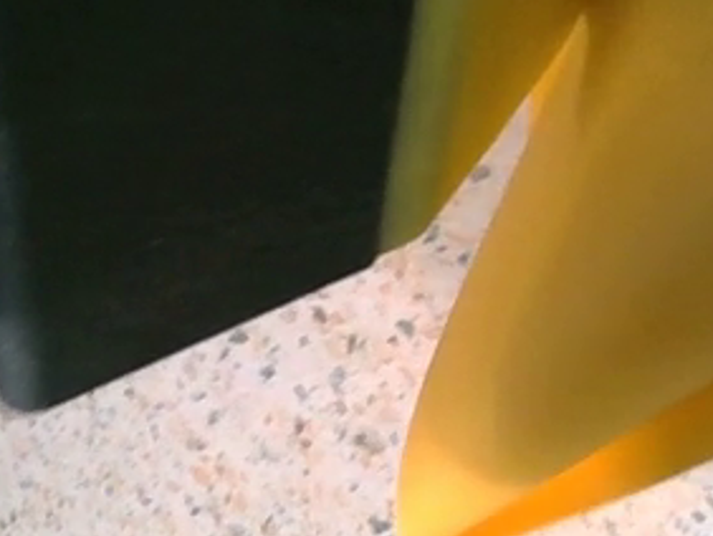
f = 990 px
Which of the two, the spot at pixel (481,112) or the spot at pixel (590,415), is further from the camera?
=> spot at pixel (590,415)
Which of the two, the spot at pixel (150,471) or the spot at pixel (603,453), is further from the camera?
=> spot at pixel (150,471)
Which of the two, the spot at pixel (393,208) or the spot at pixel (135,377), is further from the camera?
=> spot at pixel (135,377)
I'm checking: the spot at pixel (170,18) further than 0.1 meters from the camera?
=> no
